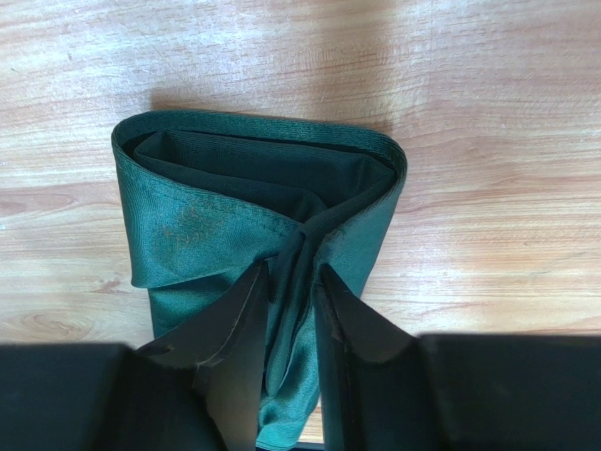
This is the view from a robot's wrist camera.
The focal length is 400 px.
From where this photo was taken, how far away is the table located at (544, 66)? About 11.9 centimetres.
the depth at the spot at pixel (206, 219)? About 14.5 centimetres.
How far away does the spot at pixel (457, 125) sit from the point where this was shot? About 13.4 centimetres.
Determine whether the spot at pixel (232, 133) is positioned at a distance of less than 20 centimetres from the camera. Yes.
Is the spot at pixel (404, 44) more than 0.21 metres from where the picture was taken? No.
